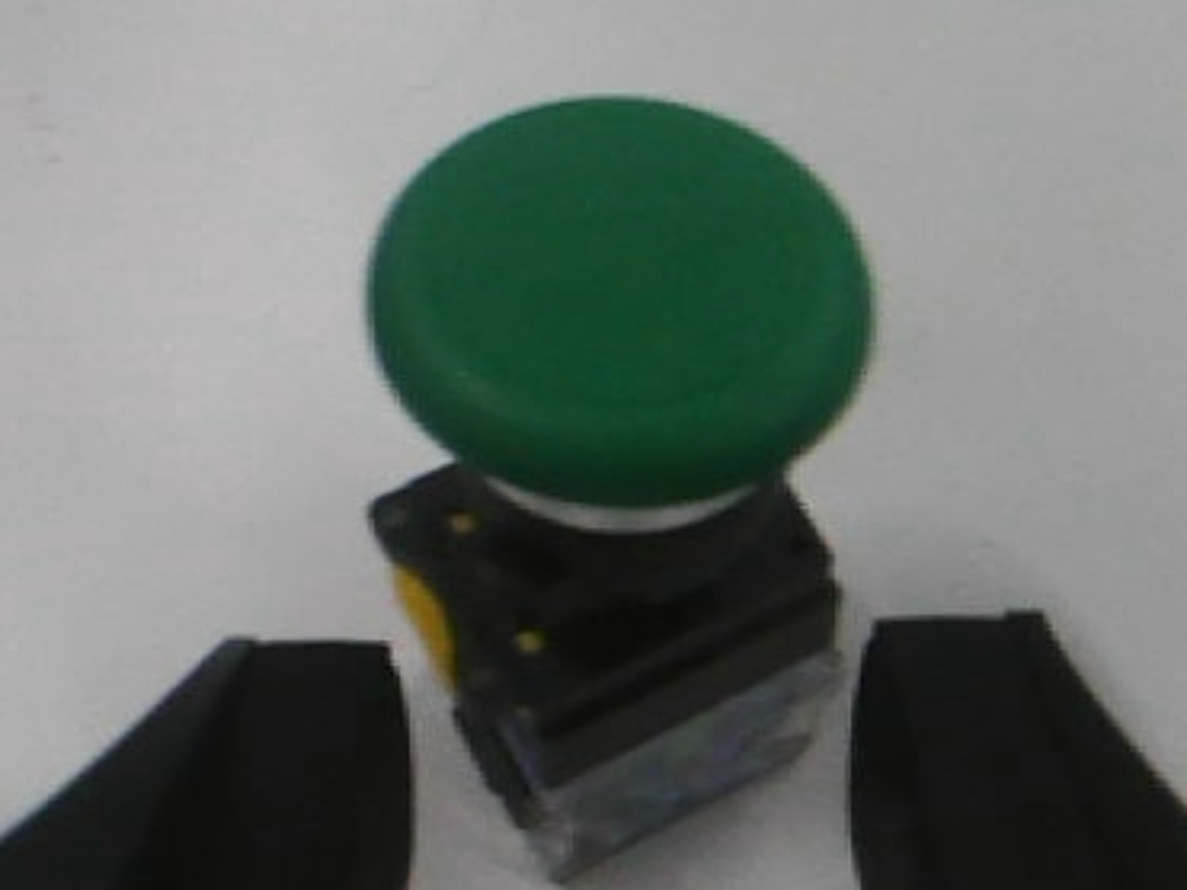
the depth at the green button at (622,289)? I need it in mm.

Approximately 112 millimeters.

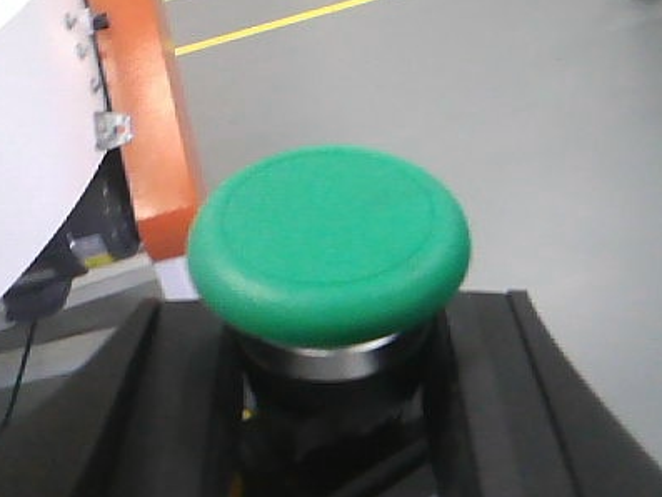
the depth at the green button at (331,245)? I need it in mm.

Approximately 101 millimeters.

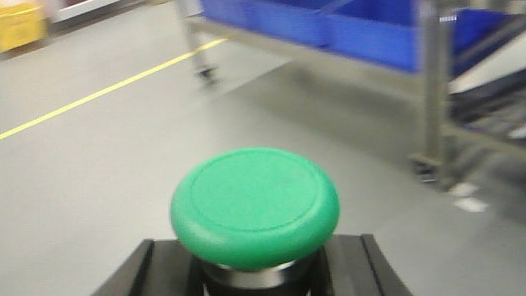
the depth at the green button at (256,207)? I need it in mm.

Approximately 105 millimeters.

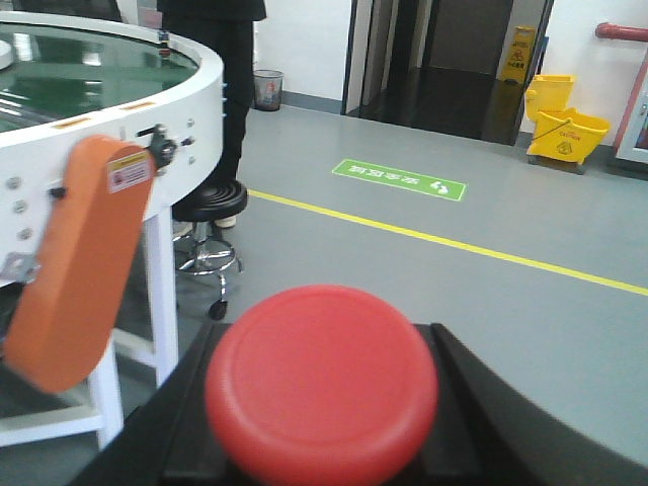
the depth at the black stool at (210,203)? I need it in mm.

Approximately 1580 millimeters.

